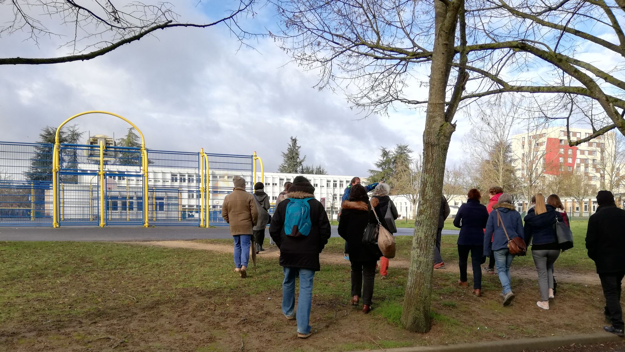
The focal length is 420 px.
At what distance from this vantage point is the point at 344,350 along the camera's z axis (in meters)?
4.73

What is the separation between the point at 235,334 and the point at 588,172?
2220 inches

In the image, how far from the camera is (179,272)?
26.4 feet

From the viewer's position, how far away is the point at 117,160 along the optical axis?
53.4 ft

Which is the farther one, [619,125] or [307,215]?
[619,125]

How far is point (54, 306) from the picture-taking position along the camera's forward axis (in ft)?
18.9

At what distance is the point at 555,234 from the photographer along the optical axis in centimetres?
672

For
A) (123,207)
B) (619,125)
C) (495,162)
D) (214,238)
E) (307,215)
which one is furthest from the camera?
(495,162)

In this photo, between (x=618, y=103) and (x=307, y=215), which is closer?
(x=307, y=215)

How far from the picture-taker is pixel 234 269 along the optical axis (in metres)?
8.28

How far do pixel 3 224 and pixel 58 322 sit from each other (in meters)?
12.7

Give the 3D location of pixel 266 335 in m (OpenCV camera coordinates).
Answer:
(-0.56, 1.95, 5.09)

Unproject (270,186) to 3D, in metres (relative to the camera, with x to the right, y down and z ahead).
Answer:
(-5.15, 1.33, 50.84)

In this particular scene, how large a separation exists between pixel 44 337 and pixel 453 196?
173ft

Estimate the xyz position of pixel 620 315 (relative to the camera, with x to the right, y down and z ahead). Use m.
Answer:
(4.40, 1.99, 5.93)

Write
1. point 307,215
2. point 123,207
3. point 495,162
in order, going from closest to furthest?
point 307,215 → point 123,207 → point 495,162

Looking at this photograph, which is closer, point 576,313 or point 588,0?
point 576,313

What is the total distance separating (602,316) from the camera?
6656 mm

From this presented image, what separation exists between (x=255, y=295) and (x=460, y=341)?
3.10m

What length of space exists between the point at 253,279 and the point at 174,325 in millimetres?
2421

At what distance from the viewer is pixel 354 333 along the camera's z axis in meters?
5.26

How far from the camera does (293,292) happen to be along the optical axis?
552 centimetres

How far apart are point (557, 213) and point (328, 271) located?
14.1 feet
